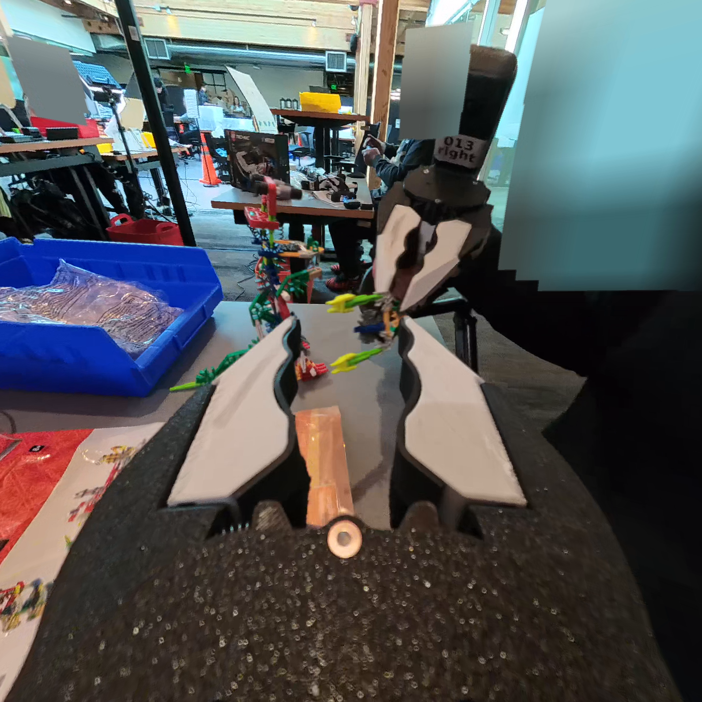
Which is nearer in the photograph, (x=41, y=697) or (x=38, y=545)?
(x=41, y=697)

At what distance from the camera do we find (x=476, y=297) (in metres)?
0.38

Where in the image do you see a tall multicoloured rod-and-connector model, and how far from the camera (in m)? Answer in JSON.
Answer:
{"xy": [273, 273], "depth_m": 0.294}

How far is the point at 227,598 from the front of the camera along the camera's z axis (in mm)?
44

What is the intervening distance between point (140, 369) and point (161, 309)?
0.476 feet

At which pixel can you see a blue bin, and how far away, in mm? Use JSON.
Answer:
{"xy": [110, 345], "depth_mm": 271}

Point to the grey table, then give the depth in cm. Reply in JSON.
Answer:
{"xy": [353, 402], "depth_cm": 33.9}

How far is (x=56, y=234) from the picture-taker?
2.37 metres

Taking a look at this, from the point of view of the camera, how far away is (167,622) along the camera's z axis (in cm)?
4.2

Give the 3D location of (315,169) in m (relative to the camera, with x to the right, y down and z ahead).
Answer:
(-0.252, -1.286, 2.086)

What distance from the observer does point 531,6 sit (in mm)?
2706

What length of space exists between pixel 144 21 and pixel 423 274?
7941 millimetres

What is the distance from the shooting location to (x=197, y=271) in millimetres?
438

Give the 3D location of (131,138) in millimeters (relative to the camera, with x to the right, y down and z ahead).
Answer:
(-1888, -1826, 2533)

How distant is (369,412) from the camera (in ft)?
1.07

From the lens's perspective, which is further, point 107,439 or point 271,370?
point 107,439

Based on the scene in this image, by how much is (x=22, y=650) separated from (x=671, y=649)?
388 mm

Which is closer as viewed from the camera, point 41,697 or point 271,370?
point 41,697

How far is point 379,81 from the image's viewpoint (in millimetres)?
2977
